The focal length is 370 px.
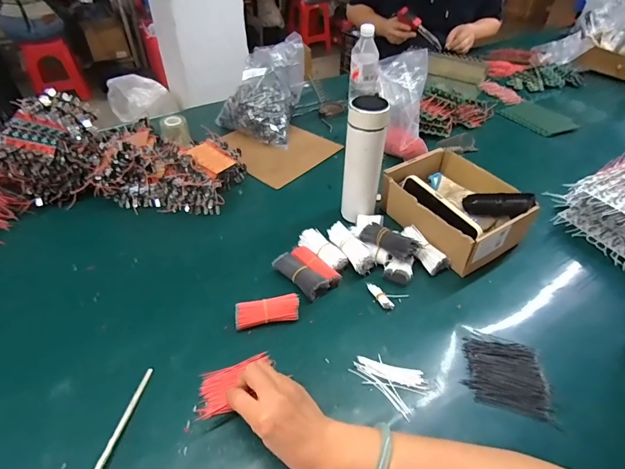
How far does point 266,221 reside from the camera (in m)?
0.716

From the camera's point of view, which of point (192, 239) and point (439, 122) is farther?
point (439, 122)

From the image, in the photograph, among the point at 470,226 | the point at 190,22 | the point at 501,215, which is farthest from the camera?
the point at 190,22

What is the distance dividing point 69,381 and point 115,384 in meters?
0.060

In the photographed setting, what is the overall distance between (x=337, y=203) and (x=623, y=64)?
127.3cm

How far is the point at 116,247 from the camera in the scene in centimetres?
65.3

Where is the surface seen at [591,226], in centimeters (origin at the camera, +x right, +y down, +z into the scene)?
(51.9, -1.5, 68.9)

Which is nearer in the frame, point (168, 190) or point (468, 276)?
point (468, 276)

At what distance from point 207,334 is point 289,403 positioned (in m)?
0.186

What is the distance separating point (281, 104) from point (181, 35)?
46.41 inches

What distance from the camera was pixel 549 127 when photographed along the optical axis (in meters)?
1.009

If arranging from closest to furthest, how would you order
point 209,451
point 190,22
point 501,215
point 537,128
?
point 209,451, point 501,215, point 537,128, point 190,22

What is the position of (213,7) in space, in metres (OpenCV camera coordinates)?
(-0.468, -1.075, 1.759)

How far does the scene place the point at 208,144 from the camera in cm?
78.1

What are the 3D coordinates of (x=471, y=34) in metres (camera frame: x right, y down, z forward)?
(0.567, -0.713, 1.319)

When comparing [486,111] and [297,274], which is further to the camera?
[486,111]

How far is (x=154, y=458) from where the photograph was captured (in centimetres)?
40.9

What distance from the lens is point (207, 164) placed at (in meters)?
0.721

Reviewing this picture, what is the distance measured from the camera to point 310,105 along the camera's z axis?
1060 mm

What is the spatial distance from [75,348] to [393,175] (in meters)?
0.579

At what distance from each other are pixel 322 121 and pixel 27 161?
65.4 cm

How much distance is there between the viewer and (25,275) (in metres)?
0.595

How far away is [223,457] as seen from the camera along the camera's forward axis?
16.36 inches
